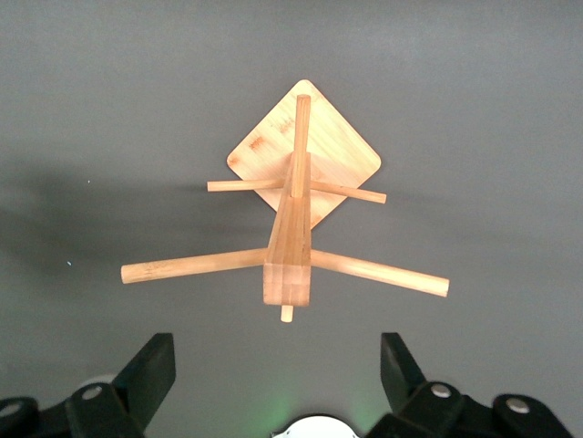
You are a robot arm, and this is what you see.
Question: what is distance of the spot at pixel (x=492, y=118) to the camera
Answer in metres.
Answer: 0.474 m

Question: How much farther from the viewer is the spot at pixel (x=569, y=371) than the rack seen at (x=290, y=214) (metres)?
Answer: 0.352 m

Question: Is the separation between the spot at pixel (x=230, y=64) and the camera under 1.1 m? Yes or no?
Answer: yes

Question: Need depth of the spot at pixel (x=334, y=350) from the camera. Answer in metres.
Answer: 0.609 m

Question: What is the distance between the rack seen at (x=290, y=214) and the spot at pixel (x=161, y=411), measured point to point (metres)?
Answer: 0.615 m

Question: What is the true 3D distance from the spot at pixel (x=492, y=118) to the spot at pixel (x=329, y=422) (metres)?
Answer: 0.578 m

